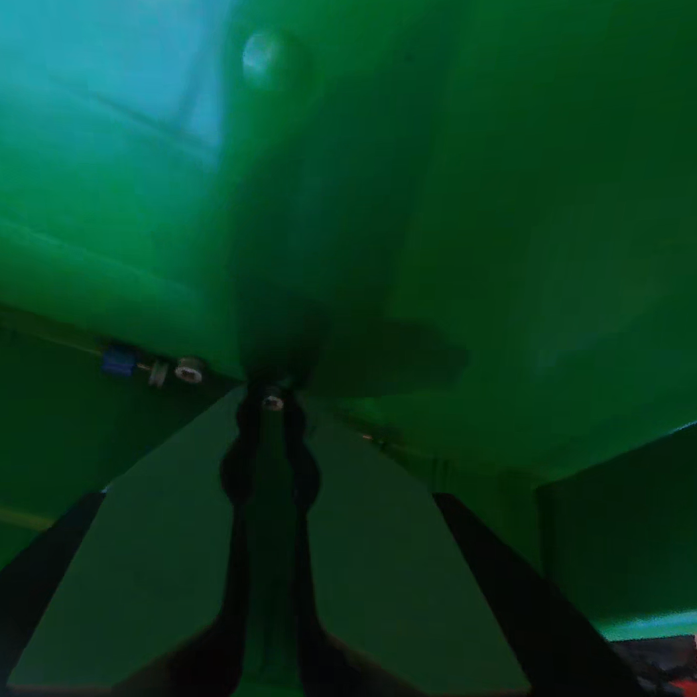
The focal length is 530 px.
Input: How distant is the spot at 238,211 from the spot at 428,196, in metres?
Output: 0.035 m.
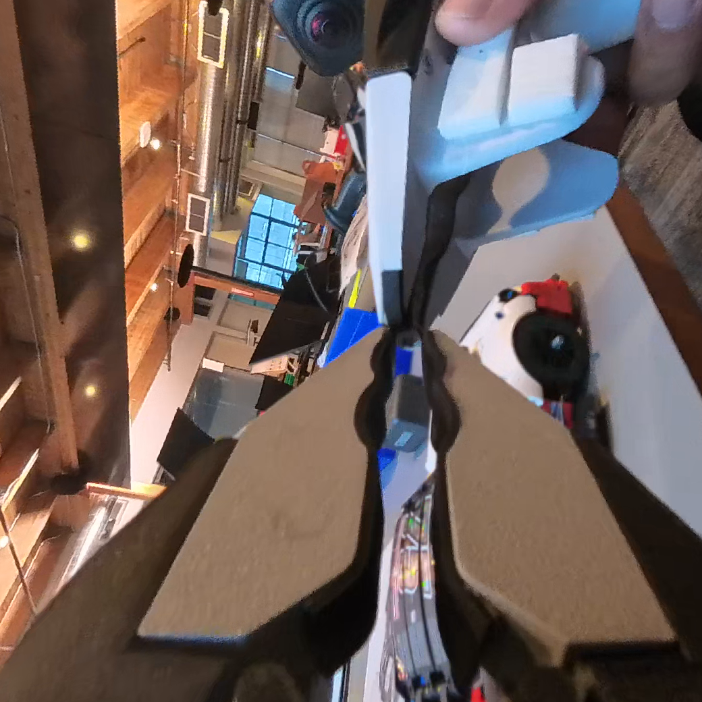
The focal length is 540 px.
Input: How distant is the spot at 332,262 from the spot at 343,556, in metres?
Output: 1.058 m.
